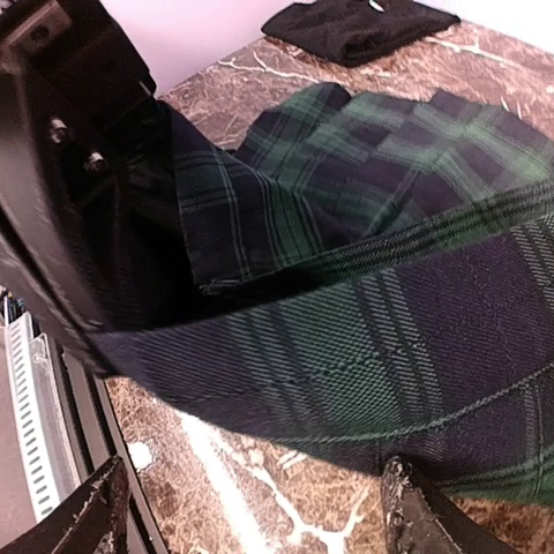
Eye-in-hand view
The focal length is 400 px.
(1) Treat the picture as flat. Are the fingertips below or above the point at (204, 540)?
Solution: above
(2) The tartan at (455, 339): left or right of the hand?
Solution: right
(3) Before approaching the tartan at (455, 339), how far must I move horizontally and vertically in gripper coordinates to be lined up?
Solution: right 4.5 cm, up 3.9 cm
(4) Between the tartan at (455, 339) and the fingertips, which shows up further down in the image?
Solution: the fingertips
